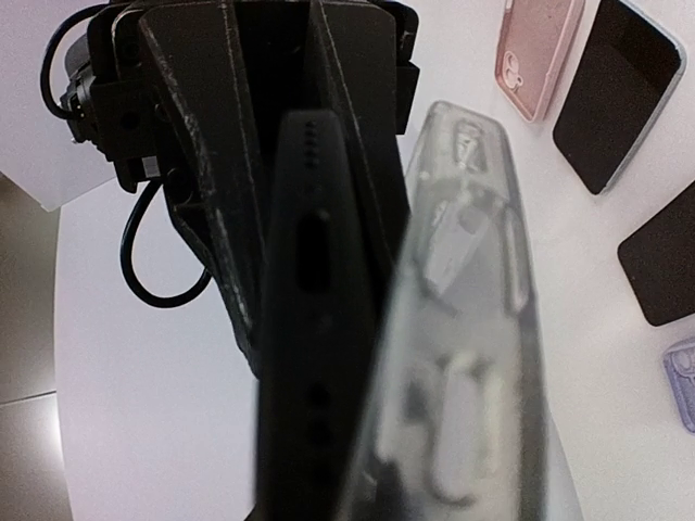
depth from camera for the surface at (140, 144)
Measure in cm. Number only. 10.2
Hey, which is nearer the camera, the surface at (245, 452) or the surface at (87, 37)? surface at (87, 37)
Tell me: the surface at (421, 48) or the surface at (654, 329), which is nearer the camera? surface at (654, 329)
